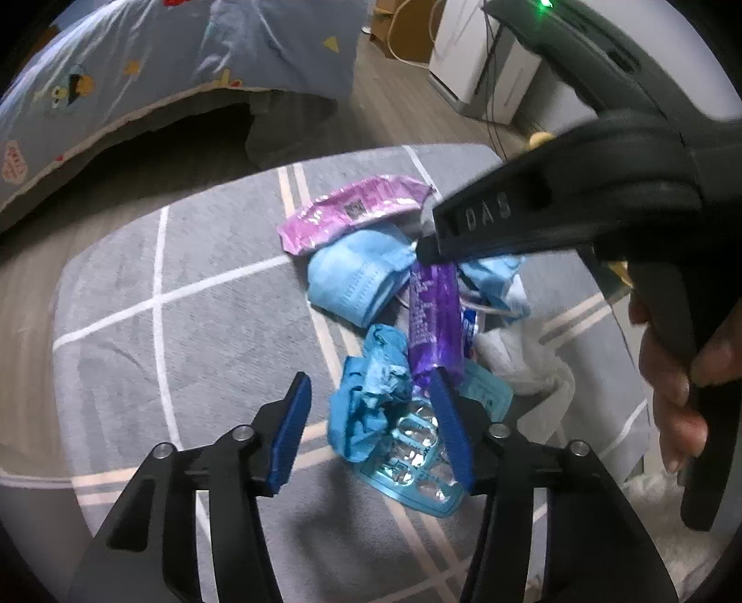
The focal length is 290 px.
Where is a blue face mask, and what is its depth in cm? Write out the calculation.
Position in the image: (354, 275)
Edges: (330, 245), (391, 297)
Apparent size = √((391 - 330)² + (297 - 245)²) = 80 px
Actual size ≈ 5.1 cm
Distance = focal length · actual size / apparent size = 290 · 5.1 / 80 = 18.5 cm
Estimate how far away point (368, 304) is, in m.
0.167
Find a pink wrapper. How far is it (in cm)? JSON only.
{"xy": [367, 202], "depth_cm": 19.7}
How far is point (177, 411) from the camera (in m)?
0.144
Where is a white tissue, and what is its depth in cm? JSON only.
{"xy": [511, 352], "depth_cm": 17.3}
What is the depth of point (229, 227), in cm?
20.4
